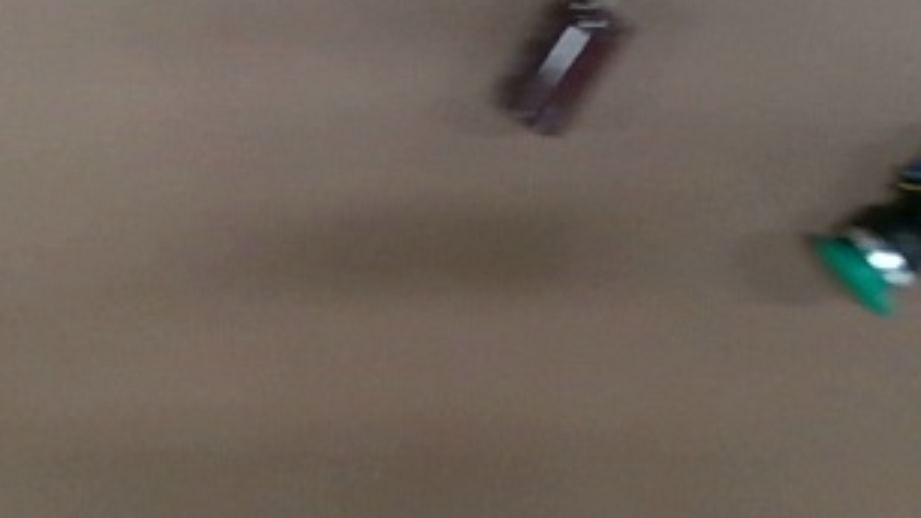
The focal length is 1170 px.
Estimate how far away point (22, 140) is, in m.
0.474
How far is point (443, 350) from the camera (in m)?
0.483
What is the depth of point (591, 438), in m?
0.487
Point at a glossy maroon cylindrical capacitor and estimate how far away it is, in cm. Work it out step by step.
Location: (579, 31)
Edge pixels: (529, 39), (595, 83)
Size in the image = √((595 − 529)² + (83 − 39)²) = 79 px
Real size ≈ 2.9 cm
Distance = focal length × real size ÷ size in the image = 1170 × 2.9 ÷ 79 = 42.9 cm
